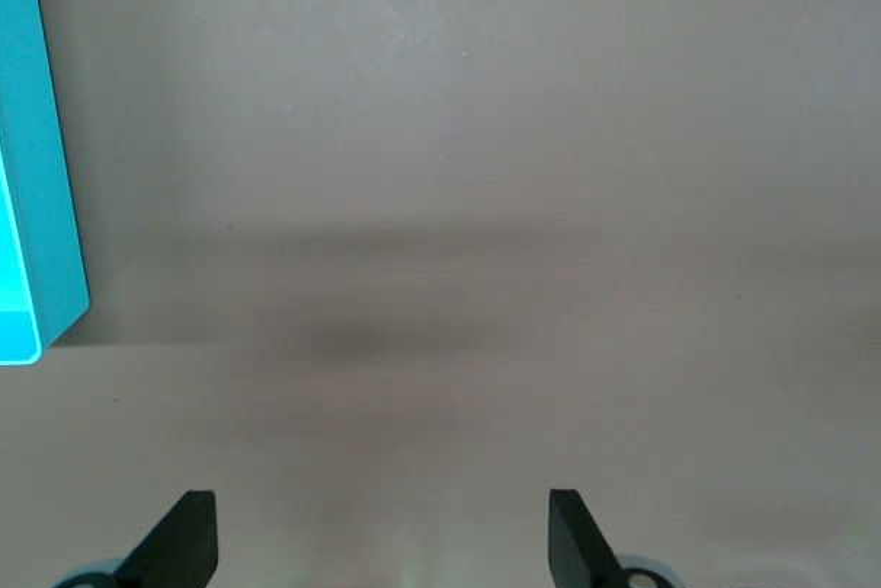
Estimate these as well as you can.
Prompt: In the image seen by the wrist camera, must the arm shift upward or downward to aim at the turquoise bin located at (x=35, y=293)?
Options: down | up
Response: up

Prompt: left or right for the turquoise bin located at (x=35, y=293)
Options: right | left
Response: left

